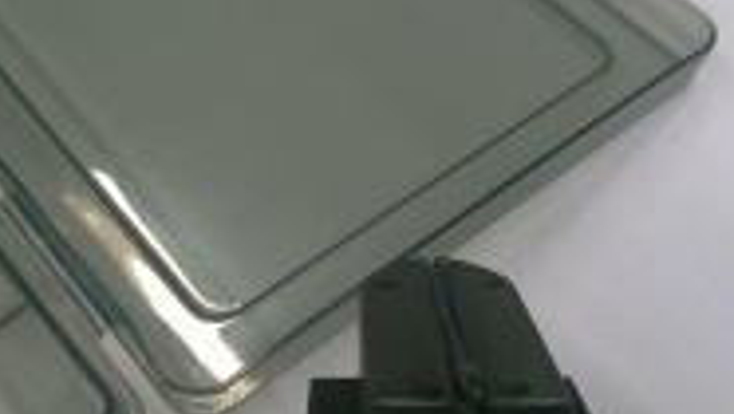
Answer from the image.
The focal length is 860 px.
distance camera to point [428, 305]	9.8 centimeters
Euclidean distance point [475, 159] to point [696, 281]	5.0 centimeters
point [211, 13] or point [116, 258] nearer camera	point [116, 258]
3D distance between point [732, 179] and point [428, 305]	10.6 centimeters
